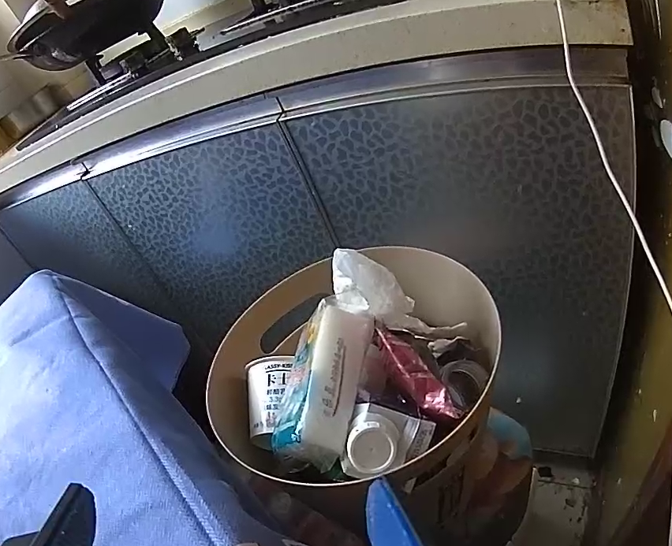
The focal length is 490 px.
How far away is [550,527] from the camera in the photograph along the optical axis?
708mm

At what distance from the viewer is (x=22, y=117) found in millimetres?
1035

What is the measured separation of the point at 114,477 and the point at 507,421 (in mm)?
384

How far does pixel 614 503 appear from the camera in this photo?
51.6cm

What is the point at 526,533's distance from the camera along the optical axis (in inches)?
28.16

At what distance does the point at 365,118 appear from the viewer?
1.585ft

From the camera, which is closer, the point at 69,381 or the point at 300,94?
the point at 69,381

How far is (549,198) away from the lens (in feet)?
1.518

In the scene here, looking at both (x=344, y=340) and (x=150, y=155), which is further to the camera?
(x=150, y=155)

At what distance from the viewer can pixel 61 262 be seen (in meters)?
0.894

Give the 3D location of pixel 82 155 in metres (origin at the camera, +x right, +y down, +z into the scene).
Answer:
(-0.367, -0.193, 0.647)

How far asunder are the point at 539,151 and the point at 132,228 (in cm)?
60.6

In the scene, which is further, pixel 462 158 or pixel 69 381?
pixel 462 158

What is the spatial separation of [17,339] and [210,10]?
2.860ft

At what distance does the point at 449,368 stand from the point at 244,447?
153 millimetres

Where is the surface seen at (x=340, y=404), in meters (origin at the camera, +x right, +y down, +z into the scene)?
(0.004, 0.077, 0.280)

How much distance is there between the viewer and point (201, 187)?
24.70 inches

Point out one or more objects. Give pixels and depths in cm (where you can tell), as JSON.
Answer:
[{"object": "red wrapper", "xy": [415, 379], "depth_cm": 28.8}, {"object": "white bottle", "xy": [371, 442], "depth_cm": 25.4}, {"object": "tissue pack", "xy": [324, 375], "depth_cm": 28.6}, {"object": "white cup", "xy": [269, 391], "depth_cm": 34.2}, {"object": "white cable", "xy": [655, 271]}]
